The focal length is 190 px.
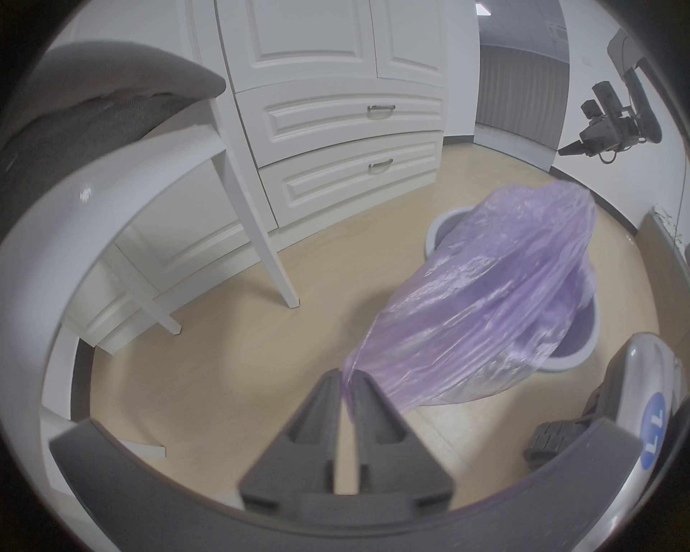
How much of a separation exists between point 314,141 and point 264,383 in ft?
1.910

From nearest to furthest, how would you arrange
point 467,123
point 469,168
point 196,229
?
point 196,229, point 469,168, point 467,123

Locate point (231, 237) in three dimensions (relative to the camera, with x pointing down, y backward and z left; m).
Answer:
(-0.108, -0.451, 0.306)

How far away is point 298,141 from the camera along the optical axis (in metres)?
0.398

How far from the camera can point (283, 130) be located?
35.8cm

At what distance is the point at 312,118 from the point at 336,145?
10.5 centimetres

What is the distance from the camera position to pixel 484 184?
31.89 inches

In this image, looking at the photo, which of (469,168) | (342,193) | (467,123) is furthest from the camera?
(467,123)

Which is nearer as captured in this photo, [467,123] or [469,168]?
[469,168]

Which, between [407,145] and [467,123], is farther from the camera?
[467,123]

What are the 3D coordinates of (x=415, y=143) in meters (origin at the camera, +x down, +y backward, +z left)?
(-0.517, -0.597, -0.273)

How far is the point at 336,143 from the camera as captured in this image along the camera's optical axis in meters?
0.451

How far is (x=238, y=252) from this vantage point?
495 millimetres

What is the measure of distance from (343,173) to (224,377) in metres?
0.630

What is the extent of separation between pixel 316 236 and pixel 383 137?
40.3 cm

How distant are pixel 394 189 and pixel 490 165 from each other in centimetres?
107.6

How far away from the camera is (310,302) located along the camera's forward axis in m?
0.444

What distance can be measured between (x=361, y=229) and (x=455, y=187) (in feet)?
1.949

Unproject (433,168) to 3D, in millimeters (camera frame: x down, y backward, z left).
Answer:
(-508, -742, -414)

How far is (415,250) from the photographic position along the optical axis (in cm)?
51.9

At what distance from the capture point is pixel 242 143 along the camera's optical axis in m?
0.331

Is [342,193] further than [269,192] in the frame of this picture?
Yes

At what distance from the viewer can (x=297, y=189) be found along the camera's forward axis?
1.586 ft
